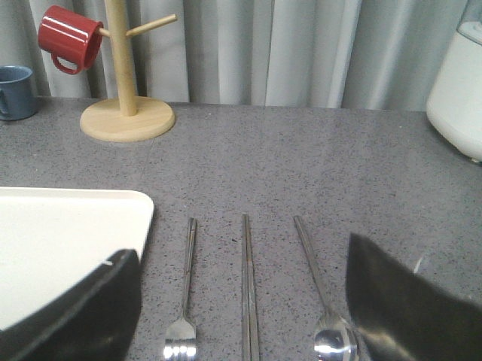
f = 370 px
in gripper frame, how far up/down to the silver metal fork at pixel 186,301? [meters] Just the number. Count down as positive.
0.158
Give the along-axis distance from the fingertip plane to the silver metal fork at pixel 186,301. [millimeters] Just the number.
176
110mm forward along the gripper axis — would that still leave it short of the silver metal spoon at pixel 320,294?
yes
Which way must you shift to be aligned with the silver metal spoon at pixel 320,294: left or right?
right
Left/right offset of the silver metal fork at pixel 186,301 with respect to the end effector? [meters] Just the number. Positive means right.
-0.052
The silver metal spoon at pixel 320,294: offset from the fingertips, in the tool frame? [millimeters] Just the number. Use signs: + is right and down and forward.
(73, 161, 191)
